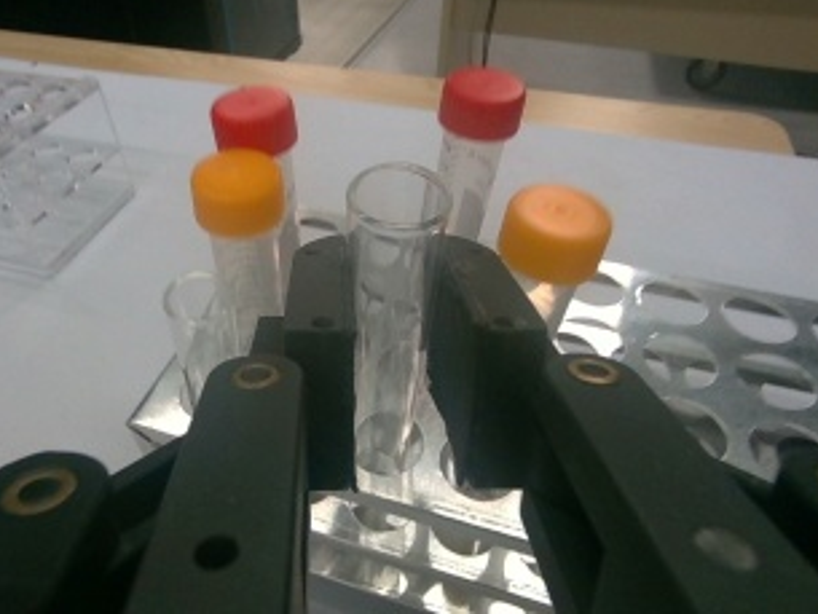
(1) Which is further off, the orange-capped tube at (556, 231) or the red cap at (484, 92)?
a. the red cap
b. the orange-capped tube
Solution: a
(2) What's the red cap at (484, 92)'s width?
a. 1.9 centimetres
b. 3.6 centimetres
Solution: a
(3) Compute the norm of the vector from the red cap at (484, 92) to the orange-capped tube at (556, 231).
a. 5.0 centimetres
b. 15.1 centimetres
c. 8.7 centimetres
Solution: a
